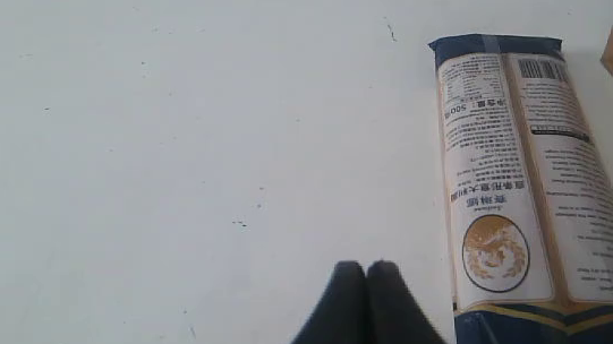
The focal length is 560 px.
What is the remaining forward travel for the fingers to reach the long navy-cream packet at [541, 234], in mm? 125 millimeters or so.
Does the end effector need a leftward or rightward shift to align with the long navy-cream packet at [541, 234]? The long navy-cream packet at [541, 234]? right.
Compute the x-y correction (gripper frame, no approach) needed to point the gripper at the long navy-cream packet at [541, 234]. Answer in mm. You'd move 82 millimeters right and 52 millimeters down.
